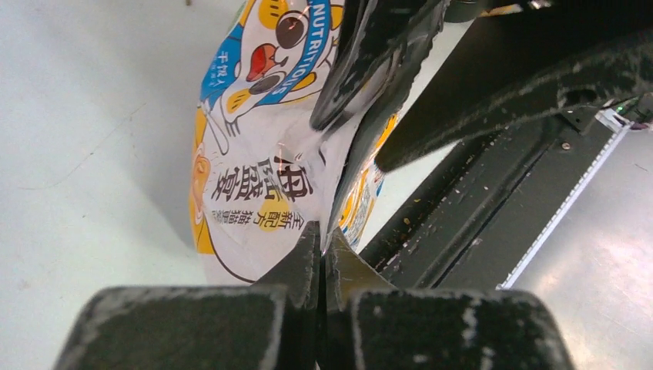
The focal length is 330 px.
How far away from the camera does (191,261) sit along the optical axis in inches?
14.38

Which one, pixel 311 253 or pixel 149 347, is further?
pixel 311 253

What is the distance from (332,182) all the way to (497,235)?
34.5cm

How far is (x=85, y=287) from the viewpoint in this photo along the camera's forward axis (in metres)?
0.35

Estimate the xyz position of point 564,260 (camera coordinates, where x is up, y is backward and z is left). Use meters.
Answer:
(-0.094, -0.410, -0.295)

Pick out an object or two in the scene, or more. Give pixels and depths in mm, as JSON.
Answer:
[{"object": "bag", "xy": [254, 154], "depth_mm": 182}]

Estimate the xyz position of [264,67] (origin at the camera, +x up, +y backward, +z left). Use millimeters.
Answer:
(75, -210, 41)

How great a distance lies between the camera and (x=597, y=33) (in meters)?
0.08

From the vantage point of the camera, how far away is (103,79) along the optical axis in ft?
1.30

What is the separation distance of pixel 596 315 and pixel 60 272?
2.030 feet

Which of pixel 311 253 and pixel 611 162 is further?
pixel 611 162

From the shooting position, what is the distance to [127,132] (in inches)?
15.24

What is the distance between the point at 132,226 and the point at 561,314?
20.23 inches

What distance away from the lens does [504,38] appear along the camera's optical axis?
0.364 feet

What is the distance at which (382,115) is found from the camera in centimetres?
13.5

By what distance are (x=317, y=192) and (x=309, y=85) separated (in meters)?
0.06

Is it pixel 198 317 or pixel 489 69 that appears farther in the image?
pixel 489 69

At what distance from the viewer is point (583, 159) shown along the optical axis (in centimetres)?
43.8
